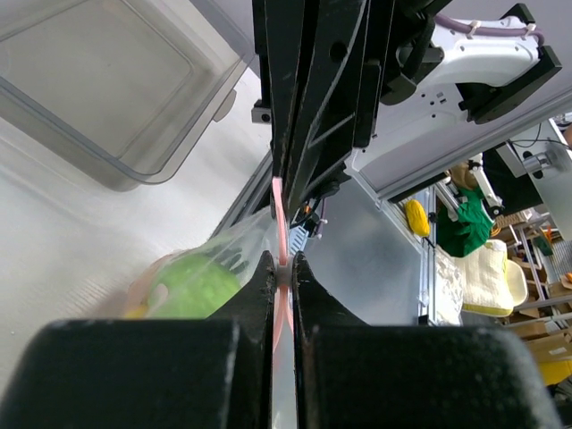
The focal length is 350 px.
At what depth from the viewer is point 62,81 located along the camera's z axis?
1.461 ft

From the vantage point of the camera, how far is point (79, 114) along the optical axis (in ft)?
1.46

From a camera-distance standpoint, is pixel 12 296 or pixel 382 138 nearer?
pixel 12 296

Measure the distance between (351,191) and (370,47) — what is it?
677 millimetres

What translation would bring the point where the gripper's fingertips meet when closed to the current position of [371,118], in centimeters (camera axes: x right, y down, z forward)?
(5.1, -7.6, 5.8)

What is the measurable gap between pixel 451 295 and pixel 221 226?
1005 mm

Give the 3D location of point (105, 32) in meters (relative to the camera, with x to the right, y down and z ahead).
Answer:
(-0.280, -0.281, 0.525)

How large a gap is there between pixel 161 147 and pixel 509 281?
1942 millimetres

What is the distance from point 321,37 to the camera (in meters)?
0.16

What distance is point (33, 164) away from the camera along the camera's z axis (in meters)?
0.38

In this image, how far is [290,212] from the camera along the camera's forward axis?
0.17 meters

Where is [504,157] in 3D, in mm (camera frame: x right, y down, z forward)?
(573, -158, 921)

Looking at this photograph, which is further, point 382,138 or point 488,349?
point 382,138

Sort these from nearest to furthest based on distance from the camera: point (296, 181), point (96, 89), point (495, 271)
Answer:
point (296, 181) < point (96, 89) < point (495, 271)

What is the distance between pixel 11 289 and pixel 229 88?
38.8 centimetres

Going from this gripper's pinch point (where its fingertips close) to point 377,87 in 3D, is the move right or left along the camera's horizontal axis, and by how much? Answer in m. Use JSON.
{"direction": "right", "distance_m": 0.052}

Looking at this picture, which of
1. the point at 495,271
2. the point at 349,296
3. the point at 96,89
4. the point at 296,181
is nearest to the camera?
the point at 296,181

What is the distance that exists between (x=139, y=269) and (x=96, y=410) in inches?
16.87

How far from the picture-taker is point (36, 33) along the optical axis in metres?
0.45

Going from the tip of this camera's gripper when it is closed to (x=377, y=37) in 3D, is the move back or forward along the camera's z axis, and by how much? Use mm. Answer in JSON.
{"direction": "forward", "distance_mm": 43}

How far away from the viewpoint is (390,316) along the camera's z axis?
0.76 metres

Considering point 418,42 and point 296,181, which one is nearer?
point 296,181

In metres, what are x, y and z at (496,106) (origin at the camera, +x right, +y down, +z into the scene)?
(0.270, -0.144, 0.450)

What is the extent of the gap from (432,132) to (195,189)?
57.5 cm

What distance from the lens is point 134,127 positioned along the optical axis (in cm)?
49.5

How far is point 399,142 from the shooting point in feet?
1.75

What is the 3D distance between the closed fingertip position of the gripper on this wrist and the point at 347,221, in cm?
65.6
